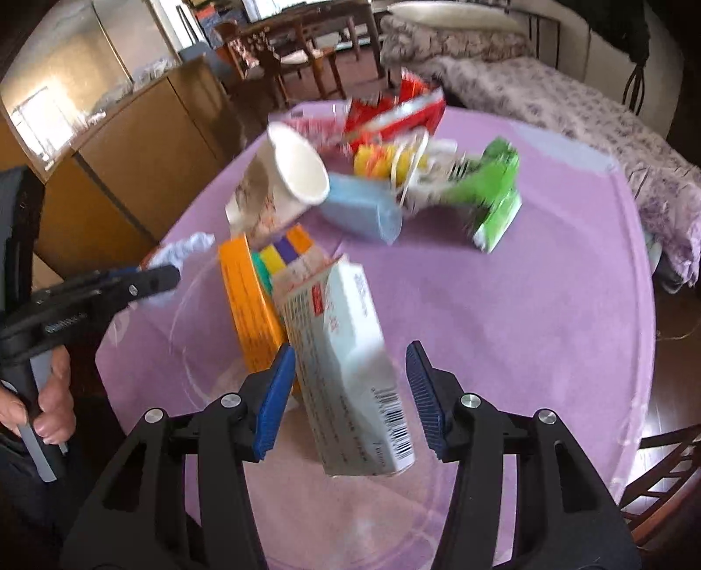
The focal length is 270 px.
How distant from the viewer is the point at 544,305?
0.460ft

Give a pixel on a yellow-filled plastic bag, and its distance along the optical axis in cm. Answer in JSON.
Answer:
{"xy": [386, 160], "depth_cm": 18.1}

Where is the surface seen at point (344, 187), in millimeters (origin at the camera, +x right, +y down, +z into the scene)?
(-5, -67, 184)

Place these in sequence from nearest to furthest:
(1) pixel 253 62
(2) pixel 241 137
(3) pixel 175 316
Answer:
(3) pixel 175 316, (1) pixel 253 62, (2) pixel 241 137

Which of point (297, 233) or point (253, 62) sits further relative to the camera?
point (253, 62)

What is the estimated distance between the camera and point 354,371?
4.51 inches

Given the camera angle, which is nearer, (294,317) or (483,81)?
(294,317)

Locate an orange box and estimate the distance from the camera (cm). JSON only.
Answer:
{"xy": [248, 303], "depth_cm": 14.5}

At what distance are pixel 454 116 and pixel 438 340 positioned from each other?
276 millimetres

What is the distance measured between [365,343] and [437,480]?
0.286ft

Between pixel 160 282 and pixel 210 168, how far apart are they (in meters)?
1.014

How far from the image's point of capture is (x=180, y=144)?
2.342 ft

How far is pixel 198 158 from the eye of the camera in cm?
83.4

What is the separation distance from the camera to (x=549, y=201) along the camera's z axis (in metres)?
0.177

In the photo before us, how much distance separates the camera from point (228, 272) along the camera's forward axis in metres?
0.155

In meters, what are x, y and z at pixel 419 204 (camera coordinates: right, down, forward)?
(0.040, -0.045, 0.151)

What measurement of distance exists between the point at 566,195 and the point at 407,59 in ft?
4.077

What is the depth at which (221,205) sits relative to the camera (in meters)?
0.276

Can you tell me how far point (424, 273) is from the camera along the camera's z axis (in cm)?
17.3
